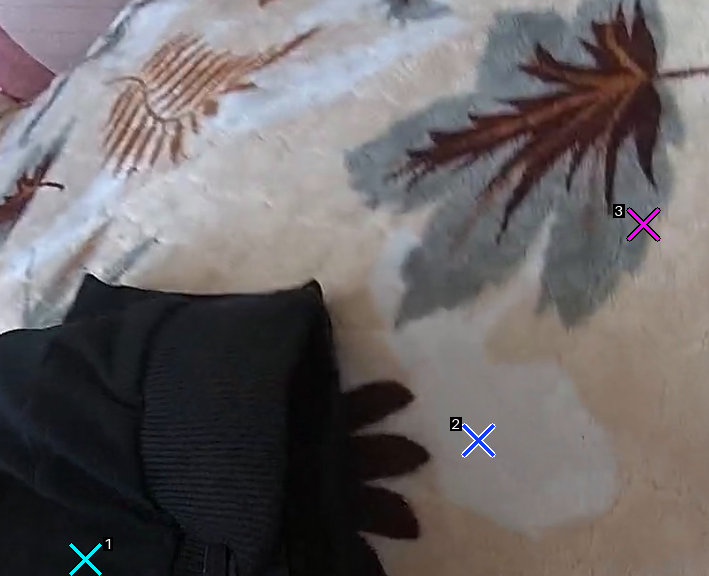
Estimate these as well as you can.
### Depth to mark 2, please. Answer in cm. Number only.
14.0

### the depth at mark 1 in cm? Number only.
12.2

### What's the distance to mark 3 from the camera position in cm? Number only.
15.0

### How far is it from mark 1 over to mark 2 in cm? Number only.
10.5

